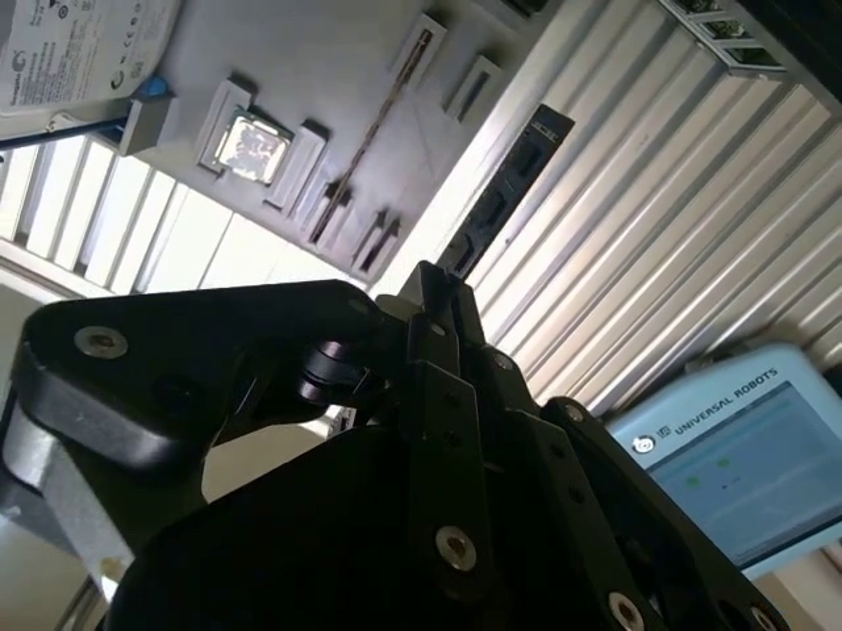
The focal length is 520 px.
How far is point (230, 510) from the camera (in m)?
0.064
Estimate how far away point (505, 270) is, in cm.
35.5
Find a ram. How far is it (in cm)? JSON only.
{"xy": [513, 184], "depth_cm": 14.4}
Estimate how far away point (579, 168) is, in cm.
32.2
